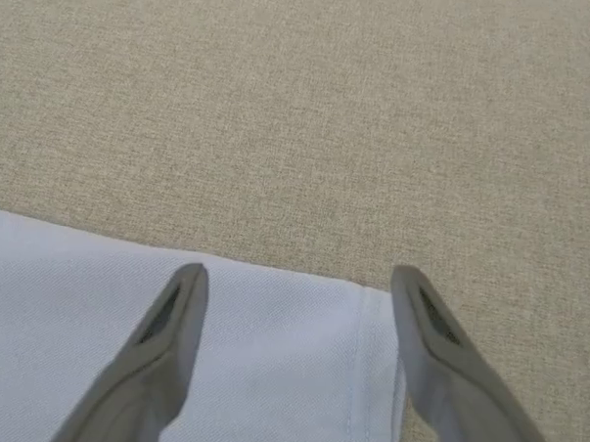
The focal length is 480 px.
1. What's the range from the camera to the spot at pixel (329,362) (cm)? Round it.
Approximately 21 cm
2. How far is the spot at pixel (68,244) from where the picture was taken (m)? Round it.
Approximately 0.22 m
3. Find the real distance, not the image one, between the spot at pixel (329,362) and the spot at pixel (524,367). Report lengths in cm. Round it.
Approximately 8 cm
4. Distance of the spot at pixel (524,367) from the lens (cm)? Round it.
Approximately 21 cm
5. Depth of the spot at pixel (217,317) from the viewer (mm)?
Approximately 211 mm
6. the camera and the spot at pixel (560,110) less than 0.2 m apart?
No
